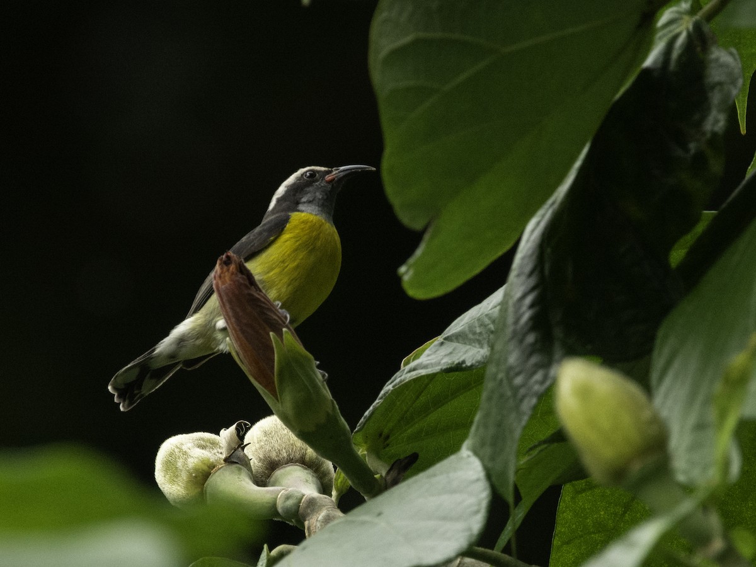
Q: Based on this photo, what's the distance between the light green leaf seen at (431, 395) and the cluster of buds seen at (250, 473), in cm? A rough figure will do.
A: 6
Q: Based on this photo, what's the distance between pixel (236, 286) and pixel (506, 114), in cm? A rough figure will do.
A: 10
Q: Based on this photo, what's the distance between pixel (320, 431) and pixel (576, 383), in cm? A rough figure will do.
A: 13
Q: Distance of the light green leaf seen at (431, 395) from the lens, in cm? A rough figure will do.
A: 39
